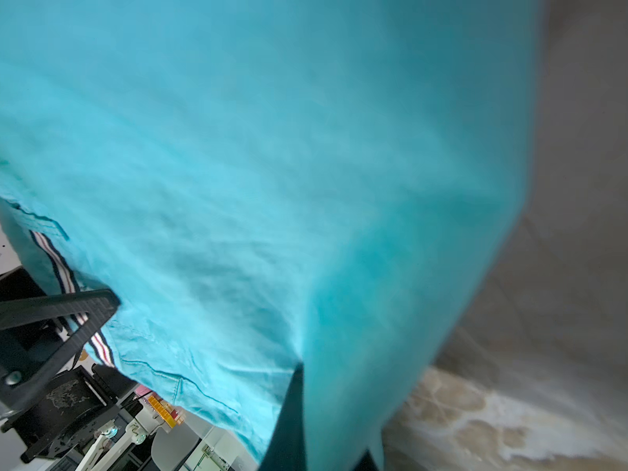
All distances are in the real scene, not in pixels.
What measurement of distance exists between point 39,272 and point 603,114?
10.80 inches

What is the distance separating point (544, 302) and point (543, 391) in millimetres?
28

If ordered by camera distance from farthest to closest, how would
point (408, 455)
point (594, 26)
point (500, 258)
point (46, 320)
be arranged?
point (46, 320)
point (408, 455)
point (500, 258)
point (594, 26)

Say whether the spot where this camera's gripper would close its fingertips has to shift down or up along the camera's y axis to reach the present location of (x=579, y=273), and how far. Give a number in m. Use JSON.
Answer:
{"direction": "up", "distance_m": 0.043}

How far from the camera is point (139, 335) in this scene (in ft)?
0.612

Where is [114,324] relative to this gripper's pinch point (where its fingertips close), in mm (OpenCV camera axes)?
(-146, 9, 98)

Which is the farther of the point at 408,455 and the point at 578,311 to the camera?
the point at 408,455

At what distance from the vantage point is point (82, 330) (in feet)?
0.559

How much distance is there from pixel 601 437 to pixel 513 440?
0.92 inches

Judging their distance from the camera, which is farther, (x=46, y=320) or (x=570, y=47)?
(x=46, y=320)

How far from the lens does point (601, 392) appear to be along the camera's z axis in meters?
0.059

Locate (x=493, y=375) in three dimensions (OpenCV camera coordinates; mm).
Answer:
(51, 37, 74)

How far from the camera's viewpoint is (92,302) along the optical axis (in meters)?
0.167

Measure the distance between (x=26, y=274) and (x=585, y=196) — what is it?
283 millimetres

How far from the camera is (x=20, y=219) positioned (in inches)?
6.69

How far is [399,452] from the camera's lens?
129 millimetres

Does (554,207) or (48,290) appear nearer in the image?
(554,207)

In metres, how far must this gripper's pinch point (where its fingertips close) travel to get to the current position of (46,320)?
0.194

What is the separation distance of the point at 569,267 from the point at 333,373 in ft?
0.203

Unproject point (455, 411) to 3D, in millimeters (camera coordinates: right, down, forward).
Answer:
(49, 57, 91)

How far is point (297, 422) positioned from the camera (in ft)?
0.227

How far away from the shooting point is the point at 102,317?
17.4 cm

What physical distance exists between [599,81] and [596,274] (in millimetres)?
32

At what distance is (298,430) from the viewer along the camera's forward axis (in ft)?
0.219

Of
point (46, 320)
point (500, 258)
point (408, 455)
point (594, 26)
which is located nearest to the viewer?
point (594, 26)

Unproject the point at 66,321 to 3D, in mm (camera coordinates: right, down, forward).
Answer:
(-161, 52, 175)

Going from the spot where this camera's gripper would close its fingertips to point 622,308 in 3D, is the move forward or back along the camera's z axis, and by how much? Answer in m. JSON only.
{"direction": "back", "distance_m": 0.046}
